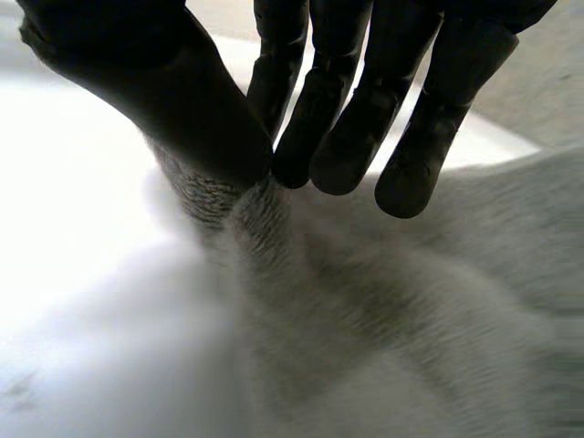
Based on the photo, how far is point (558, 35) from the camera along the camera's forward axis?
532mm

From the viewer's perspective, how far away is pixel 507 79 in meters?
0.595

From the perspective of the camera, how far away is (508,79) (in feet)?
1.949

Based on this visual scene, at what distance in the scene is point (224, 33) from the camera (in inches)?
22.86

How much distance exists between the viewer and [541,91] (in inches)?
21.95

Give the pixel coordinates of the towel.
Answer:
(392, 311)
